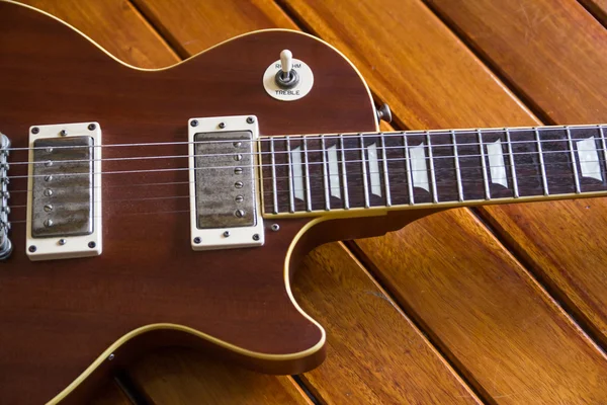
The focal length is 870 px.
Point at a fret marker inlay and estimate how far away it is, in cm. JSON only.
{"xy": [374, 170], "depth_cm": 60.9}
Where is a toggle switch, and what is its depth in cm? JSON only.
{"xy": [287, 78], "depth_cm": 62.6}
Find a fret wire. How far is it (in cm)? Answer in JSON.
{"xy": [290, 177], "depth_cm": 60.5}
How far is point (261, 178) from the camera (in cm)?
60.4
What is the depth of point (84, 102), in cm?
62.1
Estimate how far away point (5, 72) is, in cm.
62.6
